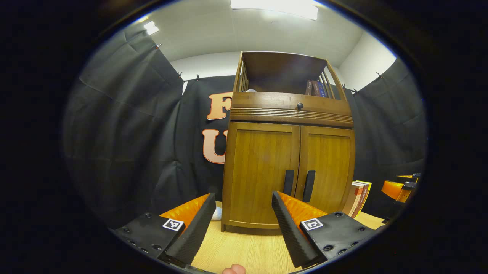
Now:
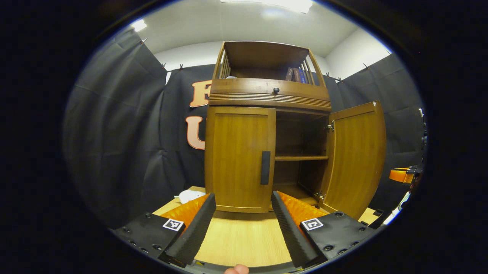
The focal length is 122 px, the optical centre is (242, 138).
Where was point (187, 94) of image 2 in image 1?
[204, 106]
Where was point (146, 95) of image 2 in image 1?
[162, 104]
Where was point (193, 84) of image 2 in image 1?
[210, 96]
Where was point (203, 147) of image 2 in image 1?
[220, 161]
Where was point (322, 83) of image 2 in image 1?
[343, 97]
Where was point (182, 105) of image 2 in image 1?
[198, 117]
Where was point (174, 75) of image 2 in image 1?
[190, 85]
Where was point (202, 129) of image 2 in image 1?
[221, 144]
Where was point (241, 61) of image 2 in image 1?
[259, 73]
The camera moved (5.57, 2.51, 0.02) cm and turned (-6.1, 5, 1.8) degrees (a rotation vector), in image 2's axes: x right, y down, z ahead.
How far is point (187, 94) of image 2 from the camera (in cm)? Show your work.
Same point in image 1: (204, 106)
Lens distortion: too large to triangulate
Depth by eye ≈ 103.7 cm
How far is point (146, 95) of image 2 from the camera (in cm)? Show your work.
Same point in image 1: (162, 104)
Lens distortion: too large to triangulate
Depth by eye ≈ 76.5 cm
